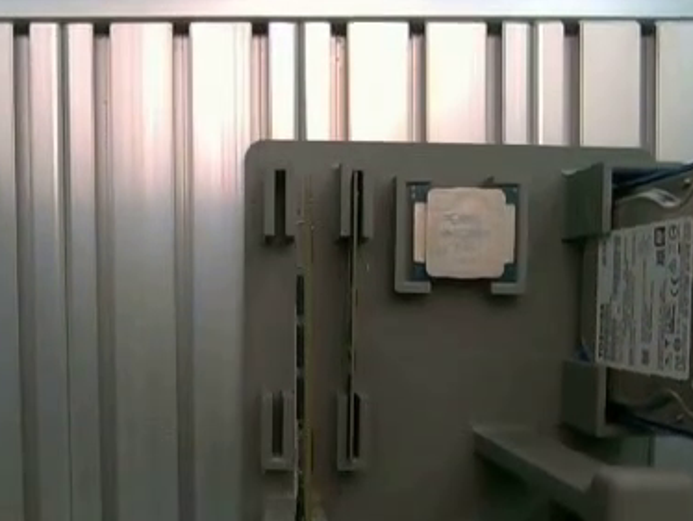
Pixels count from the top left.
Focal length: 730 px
Prompt: depth from camera for the square silver processor
Answer in centimetres. No need to be exact.
Response: 36cm

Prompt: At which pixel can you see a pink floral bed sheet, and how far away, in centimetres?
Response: no pink floral bed sheet visible

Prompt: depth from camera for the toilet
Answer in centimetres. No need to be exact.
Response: no toilet visible

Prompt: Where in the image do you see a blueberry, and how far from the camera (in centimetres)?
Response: no blueberry in this image

